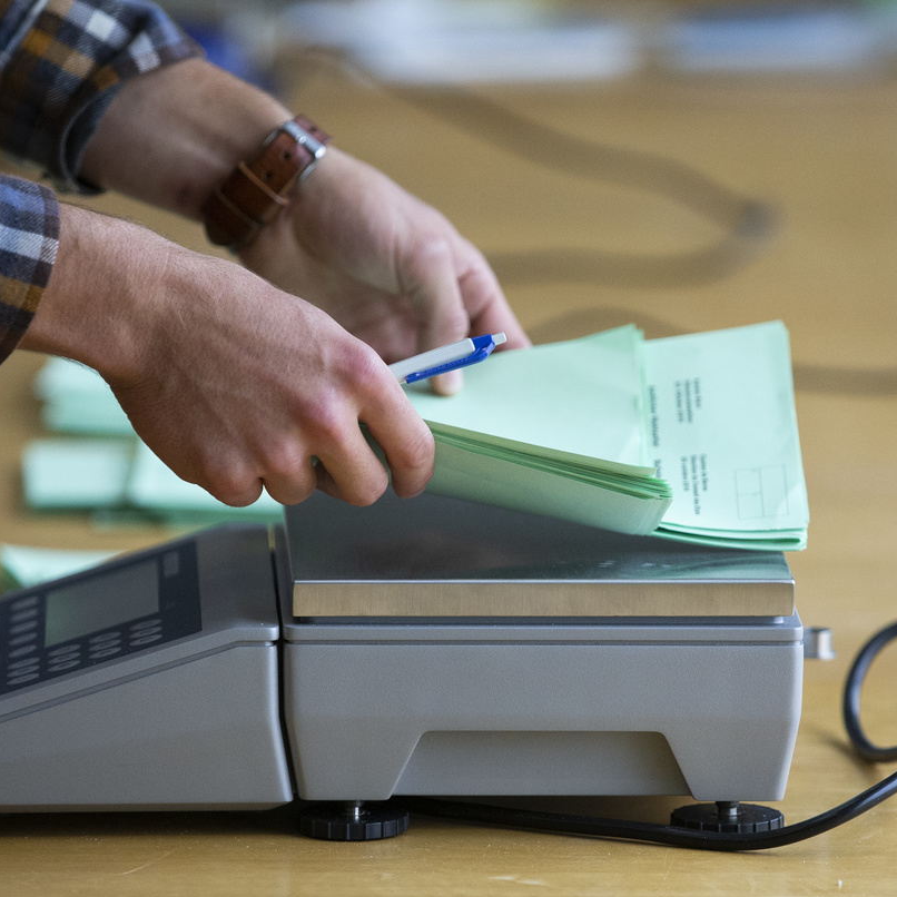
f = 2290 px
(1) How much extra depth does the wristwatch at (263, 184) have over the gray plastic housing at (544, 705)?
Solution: 22 cm
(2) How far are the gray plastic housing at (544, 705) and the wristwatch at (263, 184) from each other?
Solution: 33 cm
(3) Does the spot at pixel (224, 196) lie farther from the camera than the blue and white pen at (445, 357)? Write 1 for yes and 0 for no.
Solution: 1
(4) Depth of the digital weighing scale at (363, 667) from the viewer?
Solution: 85 cm
